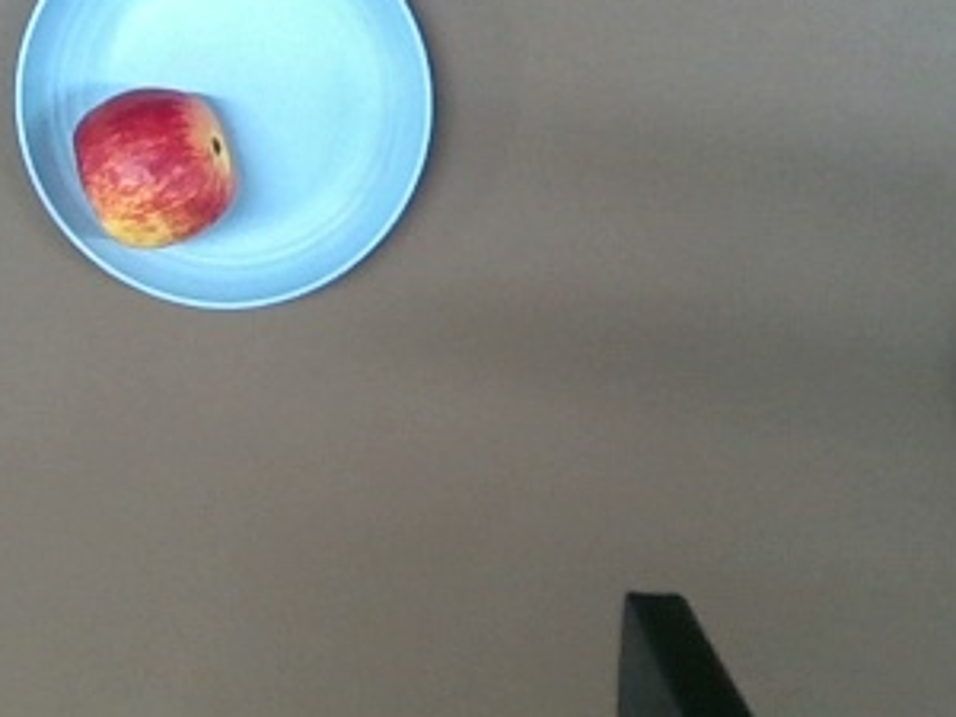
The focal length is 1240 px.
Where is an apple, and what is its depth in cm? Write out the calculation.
Position in the image: (151, 170)
Edge pixels: (132, 95), (180, 240)
Span in the image = sqrt((180 - 132)^2 + (240 - 95)^2) = 153 px
Real span ≈ 6.9 cm
Distance = focal length * real span / span in the image = 1240 * 6.9 / 153 = 55.9 cm
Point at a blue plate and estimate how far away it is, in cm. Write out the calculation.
Position in the image: (278, 43)
Edge pixels: (14, 101), (434, 101)
Span in the image = 434 - 14 = 420 px
Real span ≈ 20.2 cm
Distance = focal length * real span / span in the image = 1240 * 20.2 / 420 = 59.6 cm
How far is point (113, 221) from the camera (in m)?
0.559
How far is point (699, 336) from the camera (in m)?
0.637
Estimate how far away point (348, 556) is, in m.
0.665
